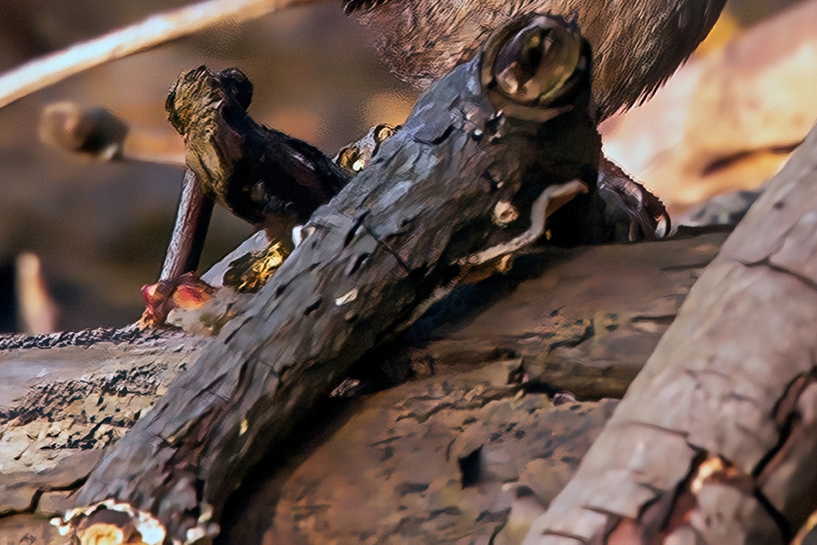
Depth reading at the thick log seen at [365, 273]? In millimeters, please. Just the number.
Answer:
211
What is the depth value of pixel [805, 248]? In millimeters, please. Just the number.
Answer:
191
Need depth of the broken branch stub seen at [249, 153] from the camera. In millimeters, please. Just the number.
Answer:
237
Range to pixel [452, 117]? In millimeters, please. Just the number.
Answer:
218
